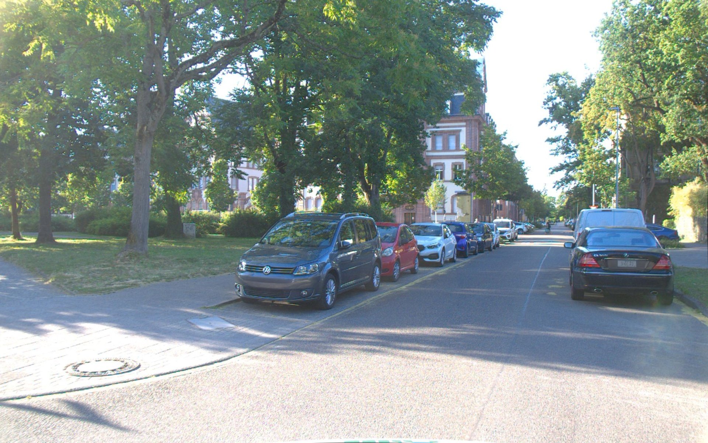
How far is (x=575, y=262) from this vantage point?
11.7 meters

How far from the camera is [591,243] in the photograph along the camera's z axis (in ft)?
36.8

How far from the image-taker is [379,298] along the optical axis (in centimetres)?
1224

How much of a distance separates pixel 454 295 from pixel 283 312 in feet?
13.2

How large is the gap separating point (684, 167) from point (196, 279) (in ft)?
162

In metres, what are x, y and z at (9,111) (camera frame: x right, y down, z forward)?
(-8.55, -2.48, 14.55)

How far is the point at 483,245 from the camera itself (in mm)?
30684

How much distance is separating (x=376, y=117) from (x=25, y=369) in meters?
21.0

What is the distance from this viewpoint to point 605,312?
33.4ft

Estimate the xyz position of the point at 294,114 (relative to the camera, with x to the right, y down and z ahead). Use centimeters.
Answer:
(-364, -546, 3310)

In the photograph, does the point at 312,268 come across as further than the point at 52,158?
No

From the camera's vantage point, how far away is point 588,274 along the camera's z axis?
1089 centimetres

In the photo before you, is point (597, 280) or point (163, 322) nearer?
point (163, 322)

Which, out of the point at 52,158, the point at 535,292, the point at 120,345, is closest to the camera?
the point at 120,345

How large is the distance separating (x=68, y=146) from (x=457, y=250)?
16.7 m

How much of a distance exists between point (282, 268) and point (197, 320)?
1.71 m

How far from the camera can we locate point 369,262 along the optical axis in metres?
12.4

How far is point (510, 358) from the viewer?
6.74 meters

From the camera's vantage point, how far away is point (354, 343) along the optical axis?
7.73 m

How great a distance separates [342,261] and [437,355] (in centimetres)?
432

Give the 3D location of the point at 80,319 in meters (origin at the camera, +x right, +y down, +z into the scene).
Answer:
(-4.29, 1.49, 9.13)

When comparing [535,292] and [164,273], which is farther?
[164,273]

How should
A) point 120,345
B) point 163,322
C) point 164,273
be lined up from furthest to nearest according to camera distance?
point 164,273, point 163,322, point 120,345
